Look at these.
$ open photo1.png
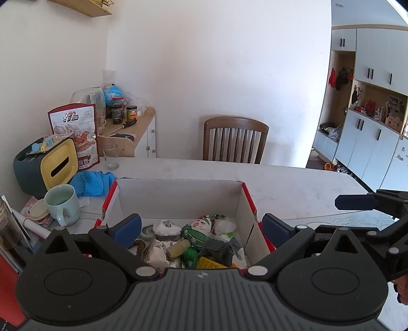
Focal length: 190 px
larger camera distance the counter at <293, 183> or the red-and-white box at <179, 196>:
counter
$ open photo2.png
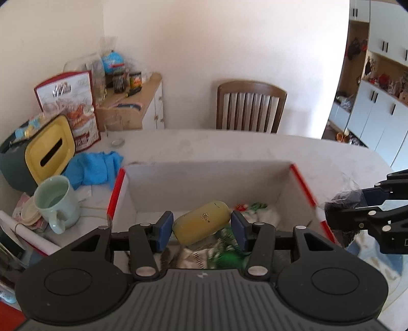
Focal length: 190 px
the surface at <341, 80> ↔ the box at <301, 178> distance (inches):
133.6
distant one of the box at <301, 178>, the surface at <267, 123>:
surface at <267, 123>
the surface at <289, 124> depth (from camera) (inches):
52.6
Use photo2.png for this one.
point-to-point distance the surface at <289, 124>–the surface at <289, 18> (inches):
32.0
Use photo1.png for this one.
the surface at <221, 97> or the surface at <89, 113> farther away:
surface at <221, 97>
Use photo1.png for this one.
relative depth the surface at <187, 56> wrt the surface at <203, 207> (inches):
25.3
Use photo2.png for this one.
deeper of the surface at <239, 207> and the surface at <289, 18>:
surface at <289, 18>
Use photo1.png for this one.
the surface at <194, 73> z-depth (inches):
45.1
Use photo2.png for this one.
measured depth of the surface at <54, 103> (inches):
14.8
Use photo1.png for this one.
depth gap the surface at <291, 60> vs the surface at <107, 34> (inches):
7.9
